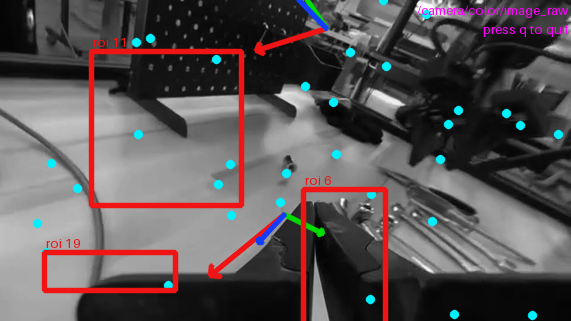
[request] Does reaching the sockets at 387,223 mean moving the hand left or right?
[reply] Right
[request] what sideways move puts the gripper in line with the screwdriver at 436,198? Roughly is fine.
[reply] Right 197 mm
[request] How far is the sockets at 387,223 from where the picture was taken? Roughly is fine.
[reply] 282 mm
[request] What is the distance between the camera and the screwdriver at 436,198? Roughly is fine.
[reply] 403 mm
